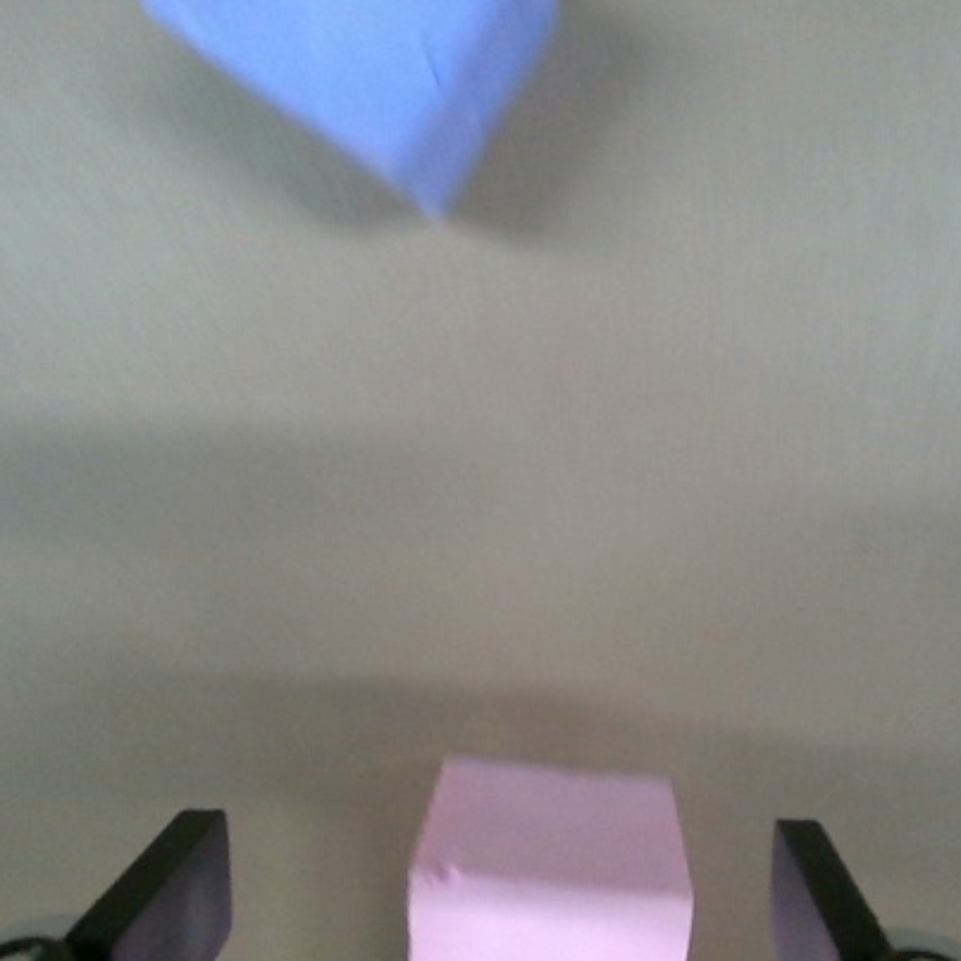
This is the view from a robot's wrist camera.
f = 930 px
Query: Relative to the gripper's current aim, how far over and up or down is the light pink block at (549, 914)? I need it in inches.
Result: right by 0.3 and down by 1.1
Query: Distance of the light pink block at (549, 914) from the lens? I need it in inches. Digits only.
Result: 7.9
